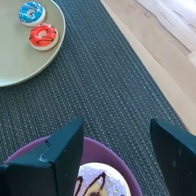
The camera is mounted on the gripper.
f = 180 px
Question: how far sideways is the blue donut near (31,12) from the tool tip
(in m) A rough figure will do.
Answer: 0.14 metres left

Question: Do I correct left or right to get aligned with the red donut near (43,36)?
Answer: Left

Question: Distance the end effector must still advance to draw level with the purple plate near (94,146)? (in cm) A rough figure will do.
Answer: 9 centimetres

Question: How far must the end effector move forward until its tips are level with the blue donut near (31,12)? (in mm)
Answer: 255 millimetres

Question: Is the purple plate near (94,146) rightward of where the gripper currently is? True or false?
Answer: False

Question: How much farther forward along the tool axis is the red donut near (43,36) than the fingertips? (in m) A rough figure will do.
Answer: 0.22 metres

